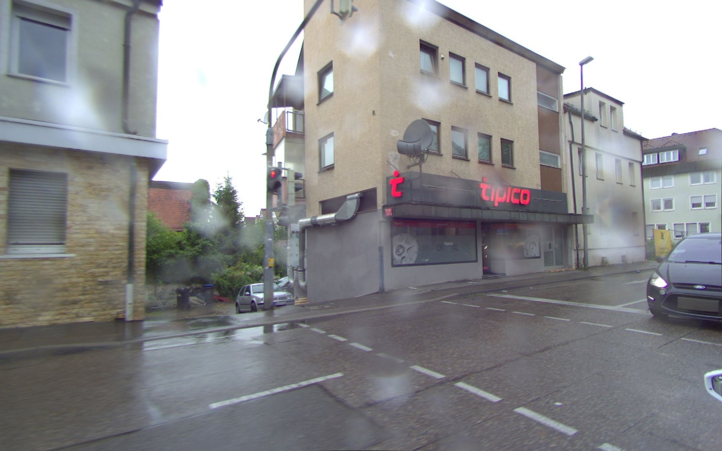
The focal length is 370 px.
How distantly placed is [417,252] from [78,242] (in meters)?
8.89

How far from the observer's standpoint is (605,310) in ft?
24.9

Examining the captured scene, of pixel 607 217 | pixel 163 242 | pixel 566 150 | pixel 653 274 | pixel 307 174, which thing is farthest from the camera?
pixel 163 242

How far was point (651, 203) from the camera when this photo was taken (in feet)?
165

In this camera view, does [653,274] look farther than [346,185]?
No

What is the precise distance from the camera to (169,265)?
2195cm

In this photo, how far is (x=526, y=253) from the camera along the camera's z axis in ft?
52.9

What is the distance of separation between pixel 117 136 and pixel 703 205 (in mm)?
56859

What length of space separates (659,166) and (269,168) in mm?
54242

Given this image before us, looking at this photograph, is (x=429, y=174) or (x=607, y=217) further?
(x=607, y=217)

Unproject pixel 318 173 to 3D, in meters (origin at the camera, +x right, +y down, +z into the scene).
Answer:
(-1.80, -2.09, 14.81)

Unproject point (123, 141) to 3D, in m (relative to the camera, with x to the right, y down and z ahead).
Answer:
(-4.73, -1.64, 7.30)

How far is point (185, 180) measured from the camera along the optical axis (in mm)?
43217

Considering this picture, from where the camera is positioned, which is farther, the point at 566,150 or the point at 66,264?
the point at 566,150

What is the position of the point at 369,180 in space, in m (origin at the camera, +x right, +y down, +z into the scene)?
(0.19, -1.50, 12.10)

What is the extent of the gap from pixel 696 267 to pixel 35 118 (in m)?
11.8

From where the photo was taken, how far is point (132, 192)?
298 inches

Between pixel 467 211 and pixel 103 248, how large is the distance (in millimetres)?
9944

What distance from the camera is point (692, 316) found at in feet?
20.4

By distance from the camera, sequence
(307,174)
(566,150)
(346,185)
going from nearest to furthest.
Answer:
(346,185) < (307,174) < (566,150)

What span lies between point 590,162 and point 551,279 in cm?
992

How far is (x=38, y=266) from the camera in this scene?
6726 mm

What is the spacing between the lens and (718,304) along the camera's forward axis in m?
5.97
